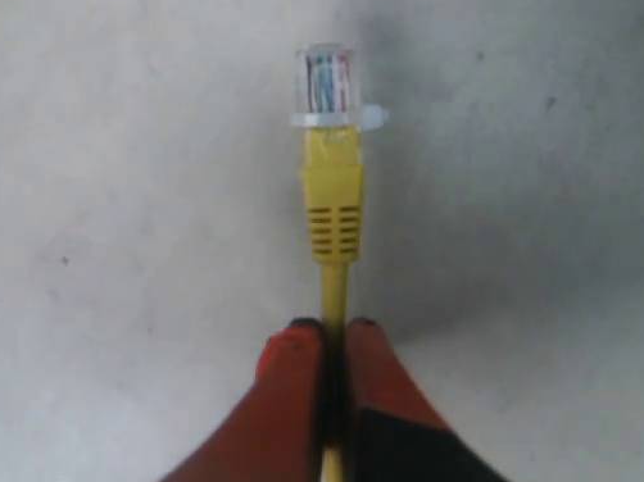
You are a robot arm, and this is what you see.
Pixel (375, 412) and pixel (352, 272): which of them is farther from the lens?
[A] pixel (375, 412) [B] pixel (352, 272)
B
Tell me the distance from the viewpoint to pixel (617, 340).
[A] 5.6in [B] 3.4in
A
Compute the depth of pixel (629, 164) in camera coordinates.
[A] 5.5in [B] 11.1in [C] 22.4in
A
I want to know how far pixel (617, 340) is from pixel (32, 107).
[A] 10.7in [B] 2.8in [C] 5.4in
C
Report the depth value at pixel (1, 250).
[A] 5.5in [B] 2.7in [C] 23.6in [D] 11.4in
A
